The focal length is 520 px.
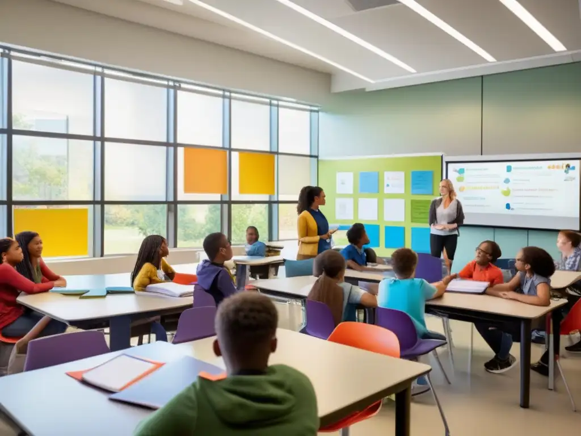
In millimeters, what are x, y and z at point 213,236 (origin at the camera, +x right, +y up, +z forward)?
(-565, -135, 3826)

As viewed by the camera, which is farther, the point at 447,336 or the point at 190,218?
the point at 190,218

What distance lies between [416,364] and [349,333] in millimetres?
530

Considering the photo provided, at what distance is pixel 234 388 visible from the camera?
4.14ft

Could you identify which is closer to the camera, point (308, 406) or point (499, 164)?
point (308, 406)

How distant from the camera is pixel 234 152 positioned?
8.92 m

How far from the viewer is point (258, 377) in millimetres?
1289

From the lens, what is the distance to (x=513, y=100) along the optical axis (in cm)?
764

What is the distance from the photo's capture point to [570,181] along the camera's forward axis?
7.00 m

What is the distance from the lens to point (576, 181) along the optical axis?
22.8ft

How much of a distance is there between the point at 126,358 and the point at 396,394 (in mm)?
1084

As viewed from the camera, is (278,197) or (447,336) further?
(278,197)

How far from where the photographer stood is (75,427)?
1525 millimetres

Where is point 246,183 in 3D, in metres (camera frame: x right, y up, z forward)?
(-0.76, 0.60, 9.09)

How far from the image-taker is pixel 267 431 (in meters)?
1.27

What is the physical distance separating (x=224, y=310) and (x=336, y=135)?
881 cm

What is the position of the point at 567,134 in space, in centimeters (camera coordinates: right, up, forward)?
(381, 114, 720)

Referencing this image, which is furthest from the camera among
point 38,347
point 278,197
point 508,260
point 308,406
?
point 278,197

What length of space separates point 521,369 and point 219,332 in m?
2.89

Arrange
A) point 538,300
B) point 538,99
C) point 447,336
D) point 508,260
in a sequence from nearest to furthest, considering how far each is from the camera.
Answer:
point 538,300
point 447,336
point 508,260
point 538,99

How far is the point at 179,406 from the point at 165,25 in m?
7.15

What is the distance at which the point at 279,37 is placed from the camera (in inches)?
267

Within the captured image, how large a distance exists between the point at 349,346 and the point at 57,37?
19.6ft
